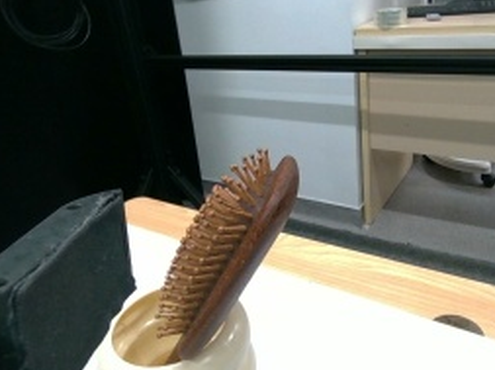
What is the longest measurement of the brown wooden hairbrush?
10.9 cm
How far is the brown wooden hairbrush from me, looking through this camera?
20.9 cm
